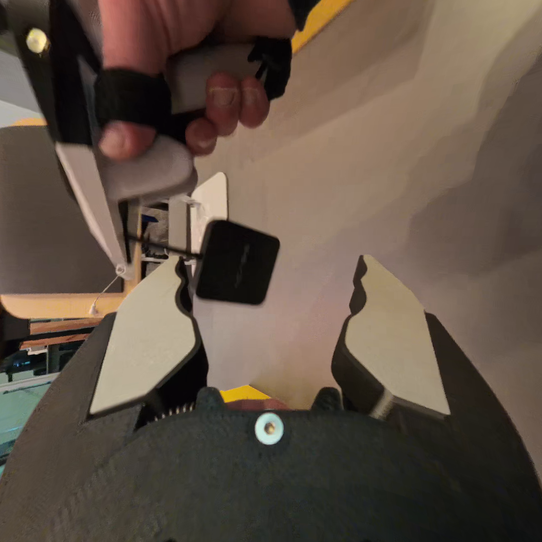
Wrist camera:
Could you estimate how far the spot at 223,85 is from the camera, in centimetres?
12.5 cm
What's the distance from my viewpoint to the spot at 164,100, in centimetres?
11.6 cm
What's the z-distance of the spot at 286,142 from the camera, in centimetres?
33.9 cm
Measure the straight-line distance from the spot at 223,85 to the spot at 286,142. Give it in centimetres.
23.8 cm
